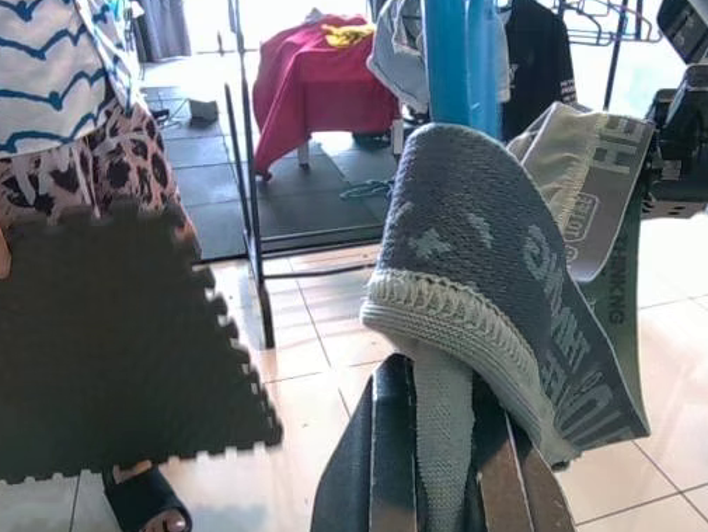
Along the camera's viewing axis, point 550,310 is 4 in out.
Along the camera's viewing axis, point 546,260 is 4 in out.
Along the camera's viewing axis, point 31,201 is 29 in out.
Along the camera's viewing axis, point 390,215 is 4 in out.
Along the camera's viewing axis, point 225,529 is 41 in out.
Along the camera's viewing axis, point 596,132 is 10 in out.
In the real scene, point 390,215 and point 596,132 are separated by 8 in, point to point.
The Euclidean distance from point 225,529 to point 516,178 measures 43 in.
